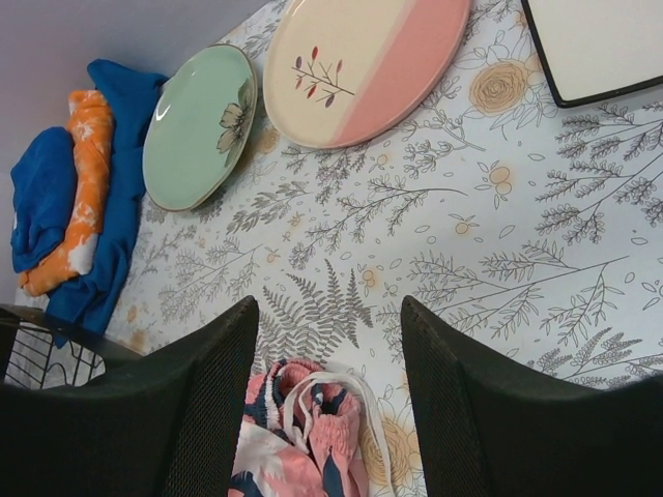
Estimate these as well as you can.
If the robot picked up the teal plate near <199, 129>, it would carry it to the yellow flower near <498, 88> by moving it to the right in the frame.
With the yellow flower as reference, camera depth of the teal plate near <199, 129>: farther.
